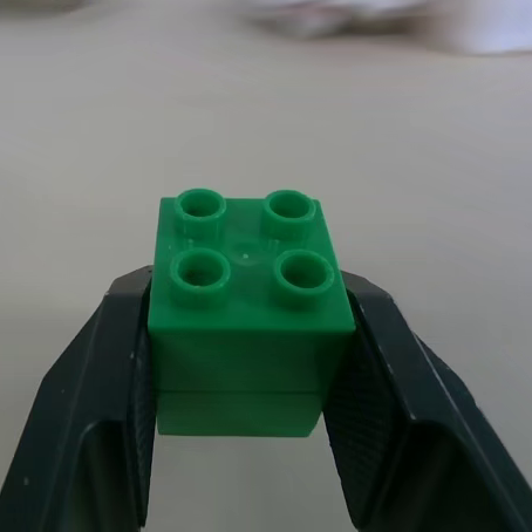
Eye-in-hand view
Before I do anything, I need to know how wide the green cube at 247,309 is. Answer in a sentence. That'd be about 3.1 cm.
What's the end-to-end length of the green cube at 247,309? Tell me briefly. Roughly 4.6 cm.
Report the depth value at the green cube at 247,309. Tell me briefly. 7.2 cm or so.
